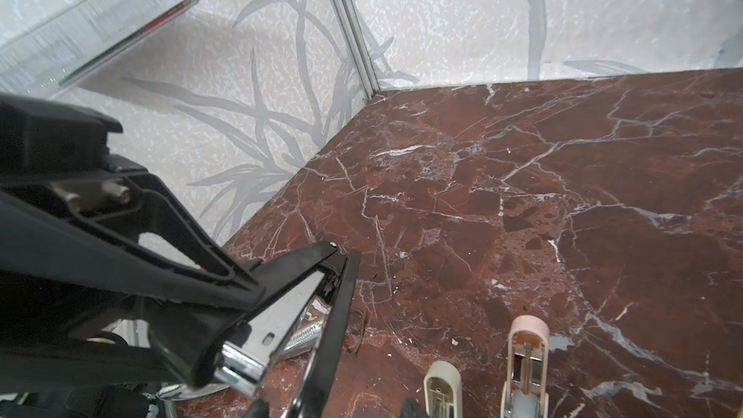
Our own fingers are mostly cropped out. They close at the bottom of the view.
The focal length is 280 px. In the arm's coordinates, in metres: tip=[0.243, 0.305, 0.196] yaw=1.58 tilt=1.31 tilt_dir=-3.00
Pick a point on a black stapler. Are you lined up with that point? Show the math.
Black stapler: pixel (329, 332)
Going straight down, the gripper lands at: (328, 411)
Offset right in the picture ≈ 0.001 m
Offset up in the picture ≈ 0.028 m
Picture right, in the arm's axes = (cos(yaw), sin(yaw)) = (cos(1.58), sin(1.58)) = (-0.009, 1.000)
Picture up, in the arm's axes = (-sin(yaw), cos(yaw)) = (-1.000, -0.009)
Move = offset right * picture right + offset up * picture up = 0.001 * (-0.009, 1.000) + 0.028 * (-1.000, -0.009) = (-0.028, 0.001) m
New position = tip + move = (0.243, 0.305) + (-0.028, 0.001) = (0.215, 0.306) m
Distance to move = sqrt((-0.028)^2 + 0.001^2) = 0.028 m
Lined up (within 0.02 m)? 0.028 >= 0.02, so no
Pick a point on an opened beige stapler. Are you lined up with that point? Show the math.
Opened beige stapler: pixel (444, 397)
Going straight down, the gripper lands at: (328, 411)
Offset right in the picture ≈ 0.025 m
Offset up in the picture ≈ 0.043 m
Picture right, in the arm's axes = (cos(yaw), sin(yaw)) = (cos(1.58), sin(1.58)) = (-0.009, 1.000)
Picture up, in the arm's axes = (-sin(yaw), cos(yaw)) = (-1.000, -0.009)
Move = offset right * picture right + offset up * picture up = 0.025 * (-0.009, 1.000) + 0.043 * (-1.000, -0.009) = (-0.043, 0.025) m
New position = tip + move = (0.243, 0.305) + (-0.043, 0.025) = (0.200, 0.330) m
Distance to move = sqrt((-0.043)^2 + 0.025^2) = 0.050 m
Lined up (within 0.02 m)? 0.050 >= 0.02, so no
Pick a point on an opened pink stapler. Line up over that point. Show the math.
Opened pink stapler: pixel (524, 414)
Going straight down, the gripper lands at: (328, 411)
Offset right in the picture ≈ 0.072 m
Offset up in the picture ≈ 0.035 m
Picture right, in the arm's axes = (cos(yaw), sin(yaw)) = (cos(1.58), sin(1.58)) = (-0.009, 1.000)
Picture up, in the arm's axes = (-sin(yaw), cos(yaw)) = (-1.000, -0.009)
Move = offset right * picture right + offset up * picture up = 0.072 * (-0.009, 1.000) + 0.035 * (-1.000, -0.009) = (-0.036, 0.072) m
New position = tip + move = (0.243, 0.305) + (-0.036, 0.072) = (0.207, 0.377) m
Distance to move = sqrt((-0.036)^2 + 0.072^2) = 0.080 m
Already lined up (within 0.02 m)? 0.080 >= 0.02, so no
